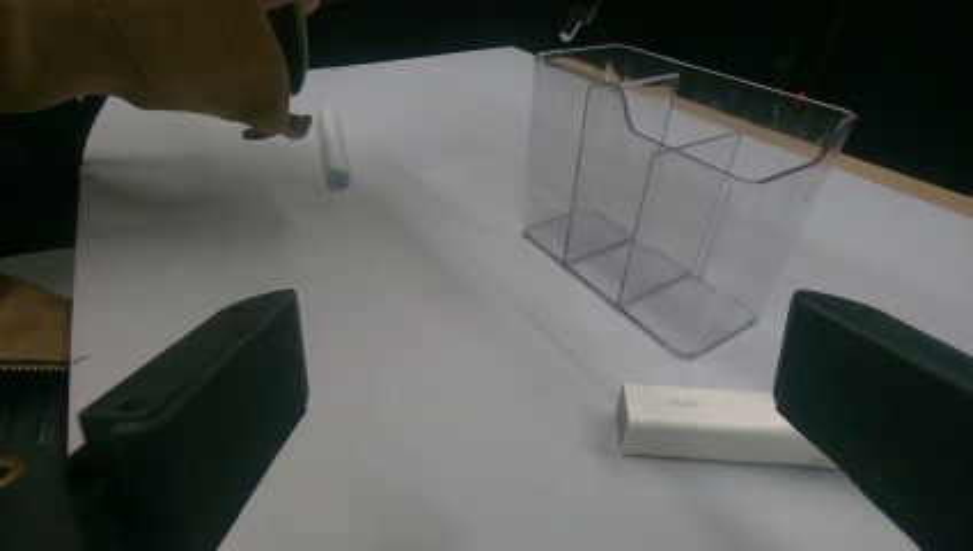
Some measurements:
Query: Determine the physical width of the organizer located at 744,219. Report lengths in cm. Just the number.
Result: 13.0
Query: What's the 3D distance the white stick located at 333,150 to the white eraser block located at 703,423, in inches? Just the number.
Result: 12.2
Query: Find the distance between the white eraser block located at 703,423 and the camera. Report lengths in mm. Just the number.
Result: 168
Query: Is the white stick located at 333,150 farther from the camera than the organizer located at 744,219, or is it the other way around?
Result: white stick
